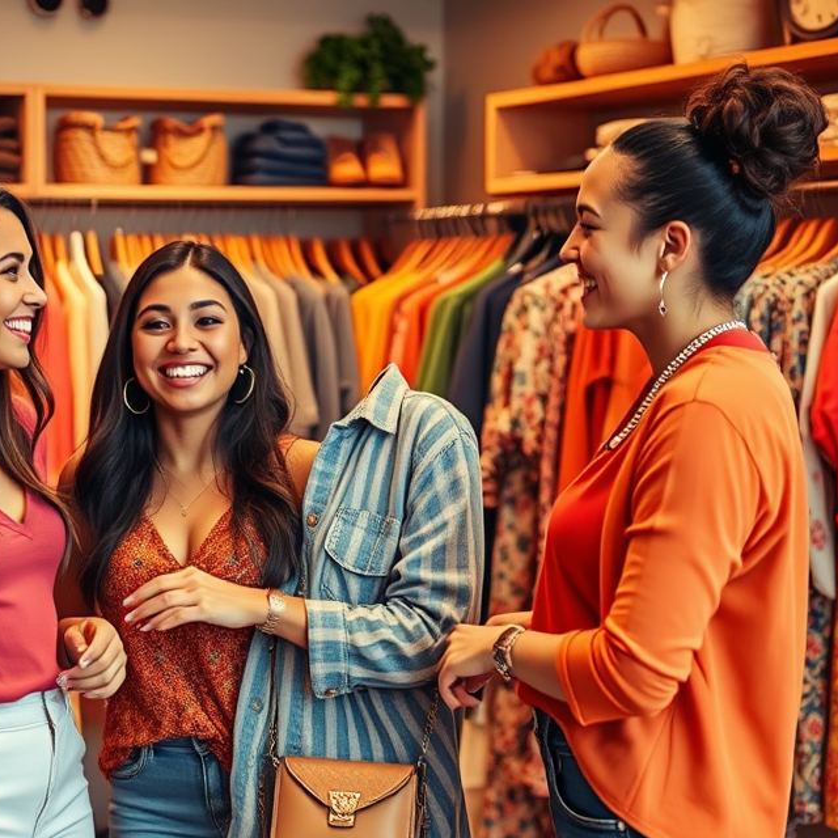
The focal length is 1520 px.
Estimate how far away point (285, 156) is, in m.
4.66
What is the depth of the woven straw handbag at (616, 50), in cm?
383.3
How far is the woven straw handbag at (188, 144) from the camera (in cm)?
452.0
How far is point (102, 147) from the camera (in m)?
4.41
